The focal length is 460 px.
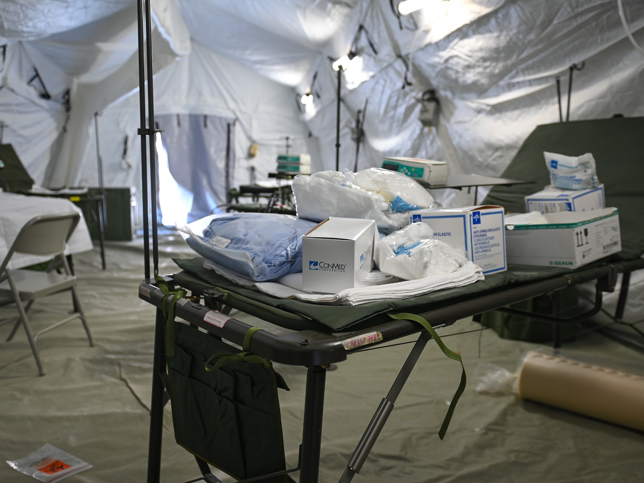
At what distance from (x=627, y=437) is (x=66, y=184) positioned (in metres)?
5.74

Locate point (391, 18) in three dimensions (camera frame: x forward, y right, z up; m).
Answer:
(3.43, 0.53, 1.68)

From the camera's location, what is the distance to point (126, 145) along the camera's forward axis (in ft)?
20.2

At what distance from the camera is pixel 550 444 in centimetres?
147

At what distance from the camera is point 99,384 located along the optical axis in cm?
198

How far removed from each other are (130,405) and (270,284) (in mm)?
1179

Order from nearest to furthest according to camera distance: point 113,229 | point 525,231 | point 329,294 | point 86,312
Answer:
point 329,294, point 525,231, point 86,312, point 113,229

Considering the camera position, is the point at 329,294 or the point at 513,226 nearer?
the point at 329,294

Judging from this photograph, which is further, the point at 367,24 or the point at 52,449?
the point at 367,24

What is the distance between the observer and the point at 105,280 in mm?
3724

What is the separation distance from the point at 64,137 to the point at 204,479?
5393 mm

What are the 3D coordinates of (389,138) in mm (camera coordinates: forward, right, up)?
(4161, 618, 937)

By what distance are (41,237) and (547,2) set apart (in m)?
2.68

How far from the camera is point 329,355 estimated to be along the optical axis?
0.66 metres

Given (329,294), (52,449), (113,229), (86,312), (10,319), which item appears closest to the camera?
(329,294)

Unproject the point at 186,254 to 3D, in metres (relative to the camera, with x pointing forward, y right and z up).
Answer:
(4.66, -1.34, -0.12)

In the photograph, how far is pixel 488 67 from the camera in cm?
275

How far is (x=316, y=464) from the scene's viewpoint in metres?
0.69

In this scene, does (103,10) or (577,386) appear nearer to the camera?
(577,386)

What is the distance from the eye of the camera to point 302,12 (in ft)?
14.0

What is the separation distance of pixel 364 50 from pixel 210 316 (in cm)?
370

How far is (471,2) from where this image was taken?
2.62 meters

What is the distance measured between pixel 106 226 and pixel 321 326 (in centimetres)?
532
